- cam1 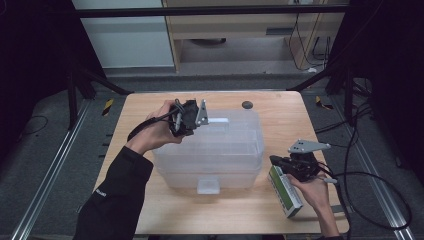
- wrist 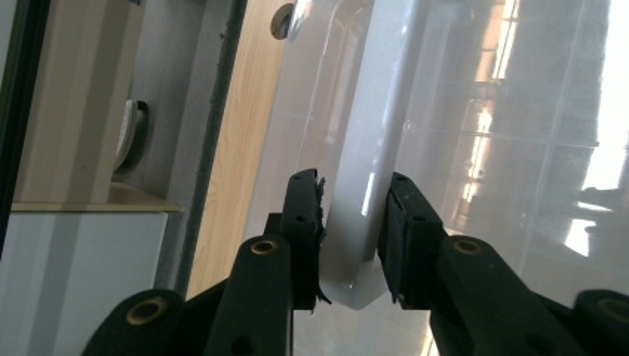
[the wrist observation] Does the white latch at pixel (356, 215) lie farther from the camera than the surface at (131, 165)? No
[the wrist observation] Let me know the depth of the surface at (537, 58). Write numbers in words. Twenty-six centimetres
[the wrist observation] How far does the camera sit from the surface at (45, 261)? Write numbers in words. One hundred twelve centimetres
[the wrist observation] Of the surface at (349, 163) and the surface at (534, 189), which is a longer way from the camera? The surface at (534, 189)
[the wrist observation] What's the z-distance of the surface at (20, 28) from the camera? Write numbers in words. Seventy-six centimetres
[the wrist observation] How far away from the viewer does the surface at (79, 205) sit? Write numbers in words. One hundred nineteen centimetres
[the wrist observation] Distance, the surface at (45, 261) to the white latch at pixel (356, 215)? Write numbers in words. One hundred forty-three centimetres
